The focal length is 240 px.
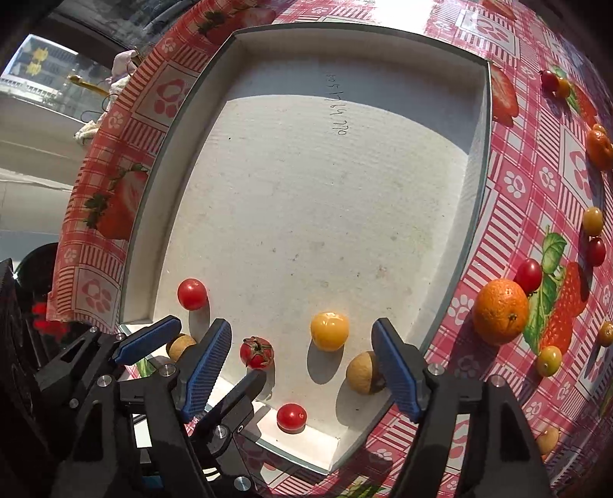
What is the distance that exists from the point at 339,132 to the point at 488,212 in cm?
10.8

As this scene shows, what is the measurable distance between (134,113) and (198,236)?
0.155m

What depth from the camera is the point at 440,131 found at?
0.396 ft

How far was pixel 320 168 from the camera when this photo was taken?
14.1cm

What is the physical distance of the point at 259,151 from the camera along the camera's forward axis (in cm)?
15.4

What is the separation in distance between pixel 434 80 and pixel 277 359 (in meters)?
0.227

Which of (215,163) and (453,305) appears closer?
(453,305)

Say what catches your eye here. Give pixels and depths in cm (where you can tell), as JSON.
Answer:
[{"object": "red cherry tomato", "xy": [529, 270]}, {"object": "yellow cherry tomato", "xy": [330, 330], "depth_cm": 12.0}, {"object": "table", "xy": [538, 183]}, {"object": "stemmed cherry tomato", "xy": [257, 353], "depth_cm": 12.9}]

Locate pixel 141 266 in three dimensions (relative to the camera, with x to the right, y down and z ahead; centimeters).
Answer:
(-13.8, 1.3, 16.3)

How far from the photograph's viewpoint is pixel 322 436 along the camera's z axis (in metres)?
0.131

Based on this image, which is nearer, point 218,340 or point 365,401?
point 218,340

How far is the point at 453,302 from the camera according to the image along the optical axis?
11.8 centimetres

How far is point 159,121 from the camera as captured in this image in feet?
0.589

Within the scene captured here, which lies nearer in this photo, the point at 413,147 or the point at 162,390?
the point at 162,390

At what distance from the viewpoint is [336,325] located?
0.400ft

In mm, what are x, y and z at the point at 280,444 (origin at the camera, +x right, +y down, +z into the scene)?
(-16, 127, 115)

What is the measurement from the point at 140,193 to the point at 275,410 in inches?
9.10

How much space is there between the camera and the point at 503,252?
0.110 m
